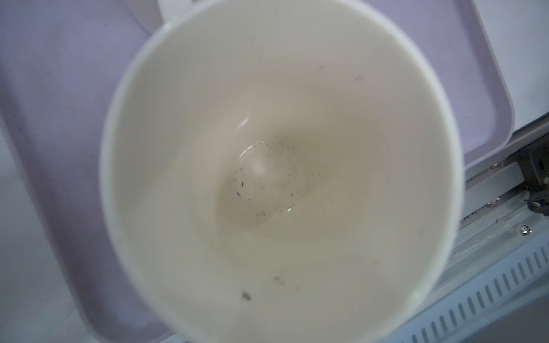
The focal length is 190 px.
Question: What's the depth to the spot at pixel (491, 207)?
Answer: 192 millimetres

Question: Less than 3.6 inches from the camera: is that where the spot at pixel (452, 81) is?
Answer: no

